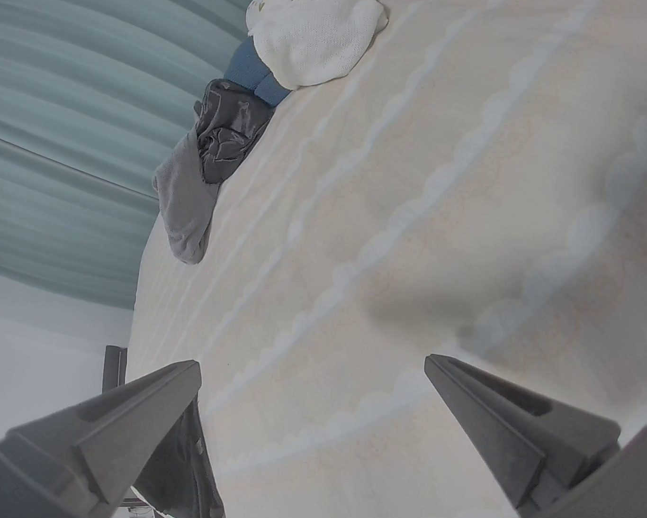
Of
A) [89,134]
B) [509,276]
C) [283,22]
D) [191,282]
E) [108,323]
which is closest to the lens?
[509,276]

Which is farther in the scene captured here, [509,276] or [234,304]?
[234,304]

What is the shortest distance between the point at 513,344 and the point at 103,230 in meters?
2.27

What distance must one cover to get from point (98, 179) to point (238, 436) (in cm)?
185.5

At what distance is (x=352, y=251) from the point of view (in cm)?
16.7

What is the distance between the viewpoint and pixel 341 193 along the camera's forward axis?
187 mm

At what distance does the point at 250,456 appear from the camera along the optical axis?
0.19 metres

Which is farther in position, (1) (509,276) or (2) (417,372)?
(2) (417,372)

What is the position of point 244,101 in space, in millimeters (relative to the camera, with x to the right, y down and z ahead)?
(-118, -237, 316)

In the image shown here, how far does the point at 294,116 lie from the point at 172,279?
48.8 centimetres

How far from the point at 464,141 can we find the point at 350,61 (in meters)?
0.17

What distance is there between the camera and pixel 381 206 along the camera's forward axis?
15.8 centimetres

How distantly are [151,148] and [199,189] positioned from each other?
1.28 metres

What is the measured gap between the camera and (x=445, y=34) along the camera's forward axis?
138 millimetres

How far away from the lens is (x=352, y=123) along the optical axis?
0.643ft

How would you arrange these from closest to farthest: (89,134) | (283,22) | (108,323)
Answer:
(283,22)
(89,134)
(108,323)

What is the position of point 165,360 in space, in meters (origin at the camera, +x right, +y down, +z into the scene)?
(-0.337, 0.226, 0.450)

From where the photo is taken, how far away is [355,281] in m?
0.16

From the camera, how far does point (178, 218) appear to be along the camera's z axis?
0.38 m

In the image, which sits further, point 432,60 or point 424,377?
point 432,60

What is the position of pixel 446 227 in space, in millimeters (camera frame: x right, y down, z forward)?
(66, -16, 124)

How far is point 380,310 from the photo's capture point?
143 mm

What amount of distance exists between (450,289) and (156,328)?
28.44 inches
